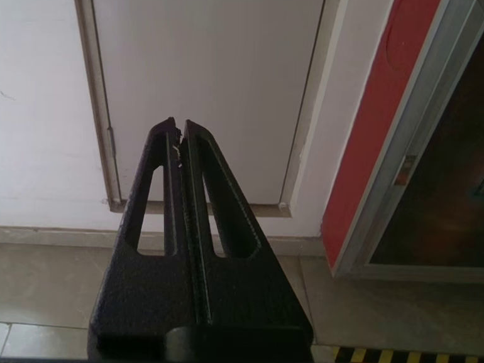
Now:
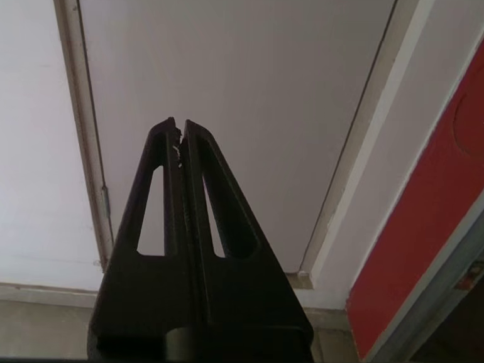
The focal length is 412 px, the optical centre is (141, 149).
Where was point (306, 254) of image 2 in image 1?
[284, 186]
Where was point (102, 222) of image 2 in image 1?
[109, 162]
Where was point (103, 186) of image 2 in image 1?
[109, 127]
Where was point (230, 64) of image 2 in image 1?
[209, 11]
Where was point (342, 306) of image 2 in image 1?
[317, 233]
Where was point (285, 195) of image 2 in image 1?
[261, 129]
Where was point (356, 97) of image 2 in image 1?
[312, 36]
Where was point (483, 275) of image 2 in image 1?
[414, 172]
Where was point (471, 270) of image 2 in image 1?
[404, 168]
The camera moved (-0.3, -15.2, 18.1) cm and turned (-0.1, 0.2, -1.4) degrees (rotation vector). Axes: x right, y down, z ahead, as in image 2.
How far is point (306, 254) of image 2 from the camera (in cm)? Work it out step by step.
In image 1: (284, 186)
Lens distortion: small
Corrected for the turn = (284, 186) rotated by (0.1, -0.2, 1.4) degrees = (281, 189)
Parallax in y = 189 - 254 = -65 px
Pixels from centre = 189 - 149 = 40 px
Depth = (focal length × move down - pixels from centre × move ahead) / parallax = (412 × (-15.2) - 40 × 18.1) / (-65) = (-6262.4 - 724) / (-65) = -6986.4 / (-65) = 107.5 cm
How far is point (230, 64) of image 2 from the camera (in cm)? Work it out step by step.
In image 1: (209, 11)
Lens distortion: small
Corrected for the turn = (209, 11) rotated by (0.1, -0.2, 1.4) degrees = (211, 12)
Parallax in y = 12 - 64 = -52 px
Pixels from centre = 12 - 149 = -137 px
Depth = (focal length × move down - pixels from centre × move ahead) / parallax = (412 × (-15.2) - (-137) × 18.1) / (-52) = (-6262.4 - (-2479.7)) / (-52) = -3782.7 / (-52) = 72.7 cm
